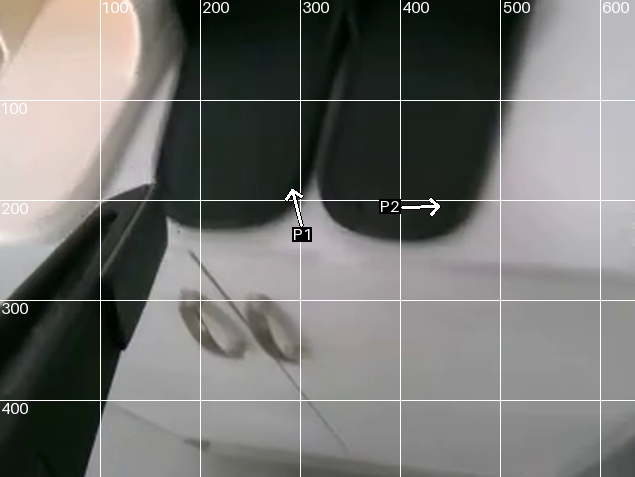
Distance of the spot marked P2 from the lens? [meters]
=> 0.291 meters
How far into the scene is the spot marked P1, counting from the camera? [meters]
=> 0.313 meters
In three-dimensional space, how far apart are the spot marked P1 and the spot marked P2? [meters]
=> 0.072 meters
